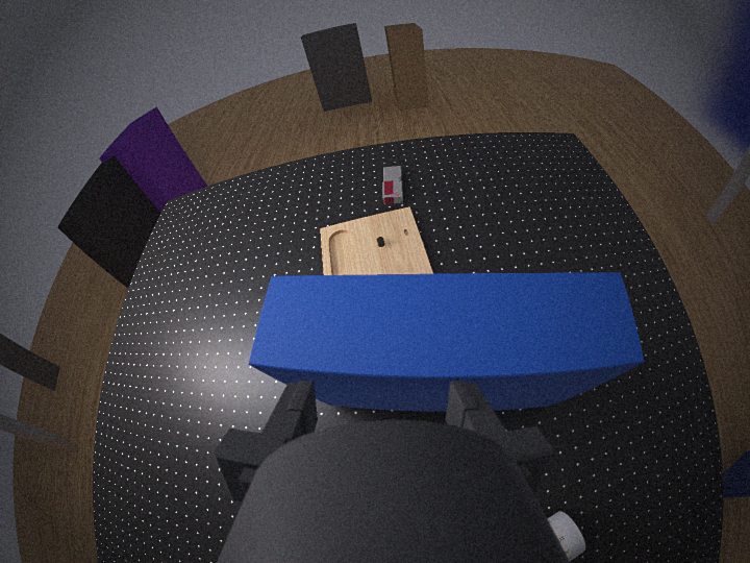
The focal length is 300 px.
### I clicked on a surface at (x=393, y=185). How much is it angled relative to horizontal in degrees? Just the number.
0

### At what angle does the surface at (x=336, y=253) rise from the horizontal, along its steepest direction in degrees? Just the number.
1

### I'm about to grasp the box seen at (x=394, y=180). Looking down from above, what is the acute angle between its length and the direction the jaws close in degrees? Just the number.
88

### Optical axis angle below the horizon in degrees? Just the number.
57

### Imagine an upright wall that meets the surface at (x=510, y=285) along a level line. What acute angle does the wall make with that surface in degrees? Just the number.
90

